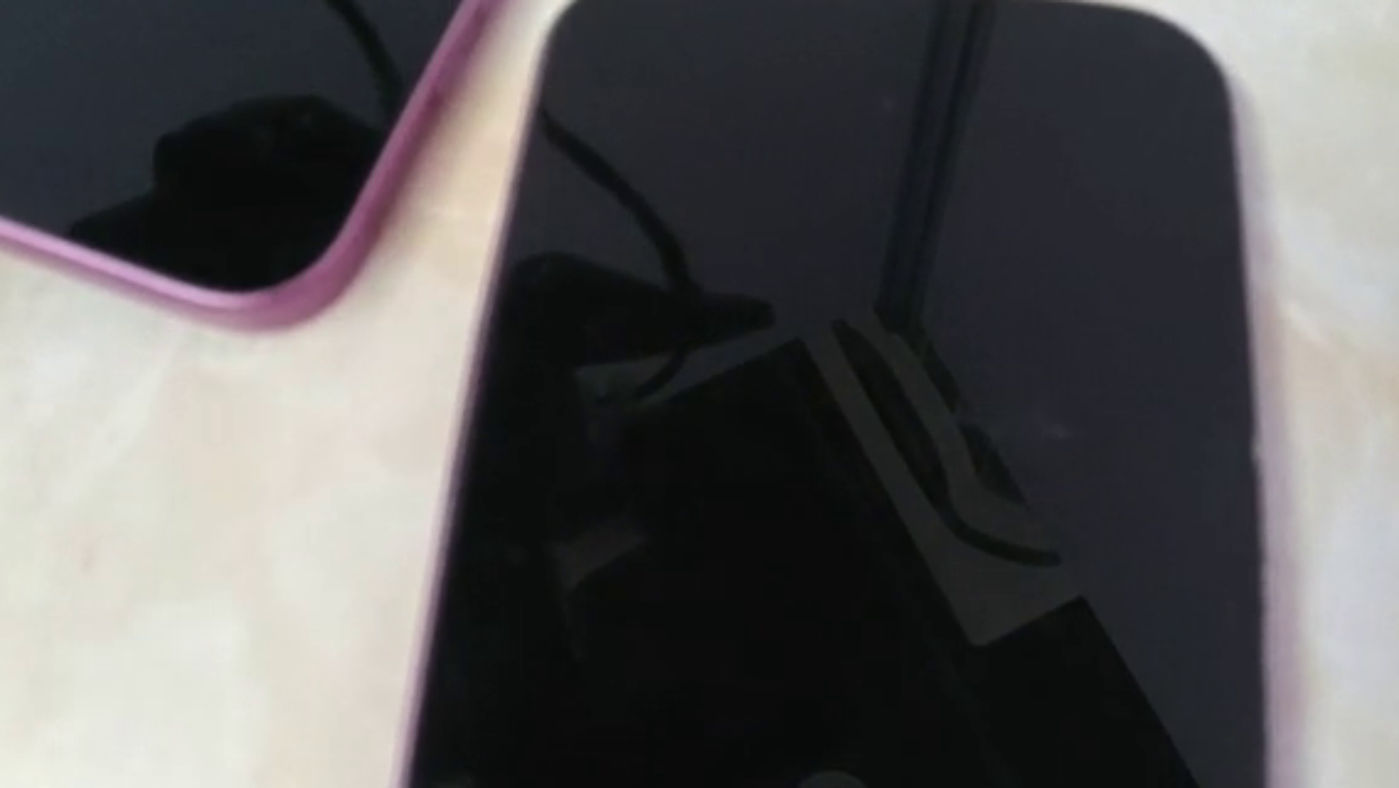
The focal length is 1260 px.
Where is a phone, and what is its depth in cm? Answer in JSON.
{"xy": [836, 781], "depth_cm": 10.3}
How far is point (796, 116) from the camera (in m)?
0.122
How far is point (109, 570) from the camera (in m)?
0.114
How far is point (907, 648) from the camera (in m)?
0.107
